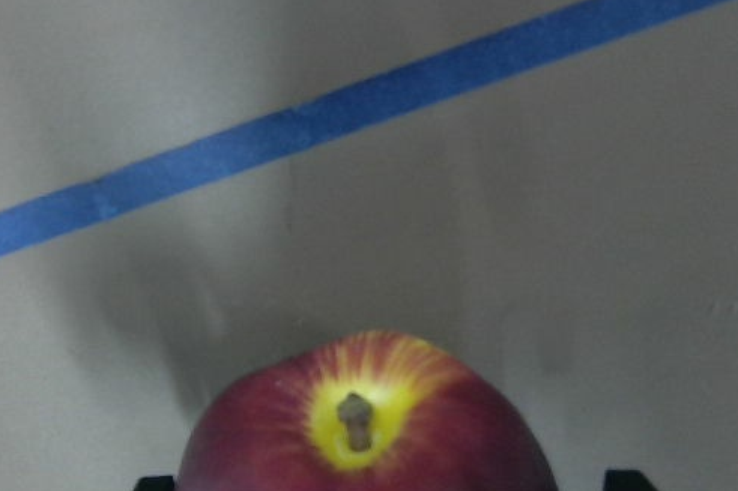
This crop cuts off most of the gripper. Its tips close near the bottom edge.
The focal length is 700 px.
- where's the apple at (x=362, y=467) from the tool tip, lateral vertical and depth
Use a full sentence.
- The fingertips will meet the apple at (x=362, y=467) after a gripper-frame move of 0.6 cm to the left, 1.9 cm up and 3.2 cm back.
